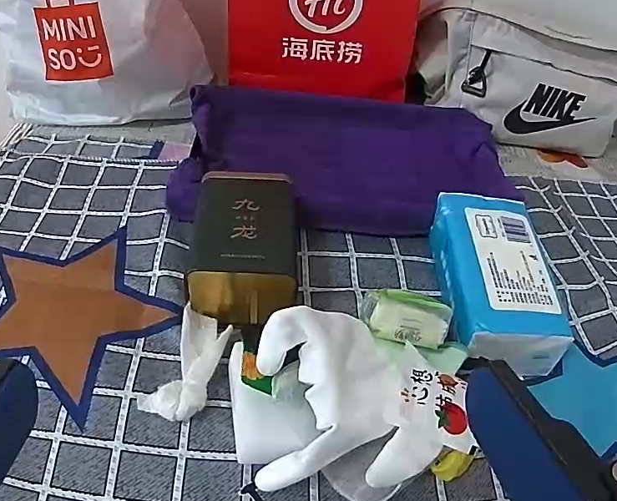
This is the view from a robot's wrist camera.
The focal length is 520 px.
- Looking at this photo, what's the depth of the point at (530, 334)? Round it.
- 14 inches
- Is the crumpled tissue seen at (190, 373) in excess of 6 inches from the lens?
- Yes
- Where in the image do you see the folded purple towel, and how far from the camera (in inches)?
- (345, 155), 23 inches
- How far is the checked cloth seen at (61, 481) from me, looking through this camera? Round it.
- 11 inches
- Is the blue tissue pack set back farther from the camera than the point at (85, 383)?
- Yes
